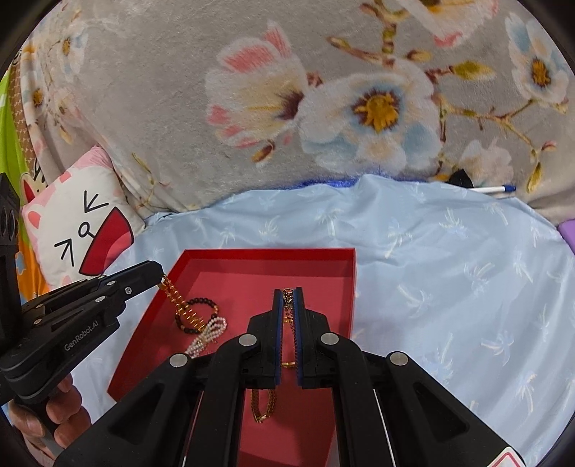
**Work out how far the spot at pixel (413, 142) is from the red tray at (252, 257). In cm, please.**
29.5 cm

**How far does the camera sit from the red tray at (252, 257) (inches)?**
10.9 in

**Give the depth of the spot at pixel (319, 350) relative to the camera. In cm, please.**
7.5 cm

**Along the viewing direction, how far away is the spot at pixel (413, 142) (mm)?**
280 mm

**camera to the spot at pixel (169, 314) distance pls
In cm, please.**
26.7 cm

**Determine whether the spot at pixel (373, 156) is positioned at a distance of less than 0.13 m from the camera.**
no

